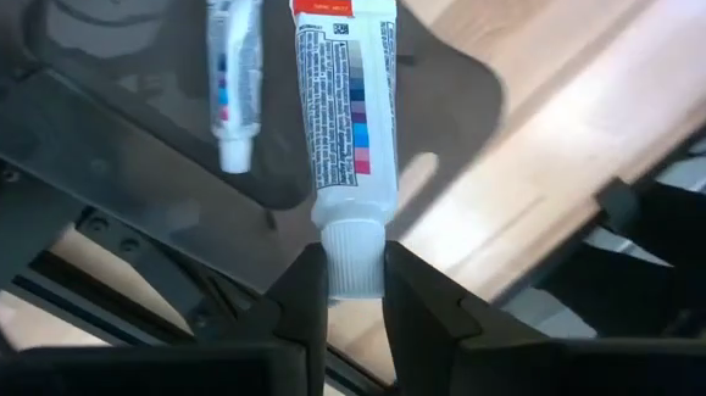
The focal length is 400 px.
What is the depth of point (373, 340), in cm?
34.6
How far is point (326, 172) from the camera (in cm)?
12.0
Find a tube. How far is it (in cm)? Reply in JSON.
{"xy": [343, 91], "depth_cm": 12.7}
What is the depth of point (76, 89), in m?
0.200
